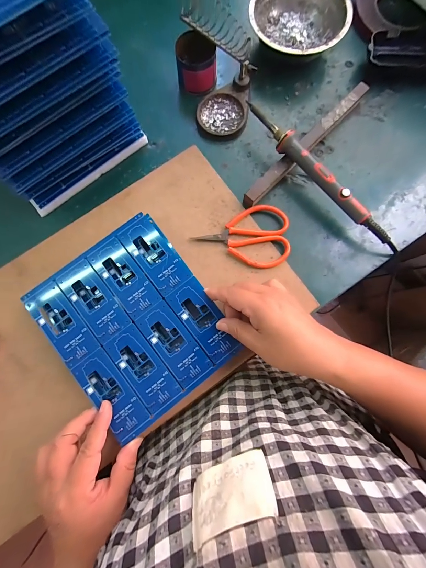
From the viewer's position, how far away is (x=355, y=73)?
1.134 feet

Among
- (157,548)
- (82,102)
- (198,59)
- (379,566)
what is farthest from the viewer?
(198,59)

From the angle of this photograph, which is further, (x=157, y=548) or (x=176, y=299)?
(x=176, y=299)

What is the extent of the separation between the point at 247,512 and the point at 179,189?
1.036 ft

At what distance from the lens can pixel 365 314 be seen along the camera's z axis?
0.940m

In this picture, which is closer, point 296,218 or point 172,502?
point 172,502

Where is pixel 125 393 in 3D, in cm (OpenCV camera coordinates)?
(-9.1, 11.4, 25.8)

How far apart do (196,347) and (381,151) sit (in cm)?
34.4

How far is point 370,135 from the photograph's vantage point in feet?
1.083

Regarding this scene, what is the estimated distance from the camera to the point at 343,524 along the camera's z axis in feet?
0.462

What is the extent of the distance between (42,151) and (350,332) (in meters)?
1.109

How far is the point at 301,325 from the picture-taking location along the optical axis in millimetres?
221

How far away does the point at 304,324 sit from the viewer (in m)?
0.225

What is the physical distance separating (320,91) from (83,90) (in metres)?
0.303

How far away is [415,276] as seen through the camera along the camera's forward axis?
0.713m

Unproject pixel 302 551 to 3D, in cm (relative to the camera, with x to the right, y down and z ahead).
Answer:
(4.9, 14.7, 13.7)

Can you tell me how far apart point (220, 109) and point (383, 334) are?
0.925 m

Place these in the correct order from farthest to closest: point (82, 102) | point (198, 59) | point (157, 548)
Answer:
point (198, 59) → point (82, 102) → point (157, 548)

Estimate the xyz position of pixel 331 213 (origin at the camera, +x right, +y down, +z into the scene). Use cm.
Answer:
(15.0, -9.0, 31.7)

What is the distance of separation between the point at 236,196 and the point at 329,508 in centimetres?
30.3

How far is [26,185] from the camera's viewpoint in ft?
0.915

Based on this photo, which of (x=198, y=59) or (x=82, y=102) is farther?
(x=198, y=59)

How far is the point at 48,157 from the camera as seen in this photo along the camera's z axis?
27.3 centimetres
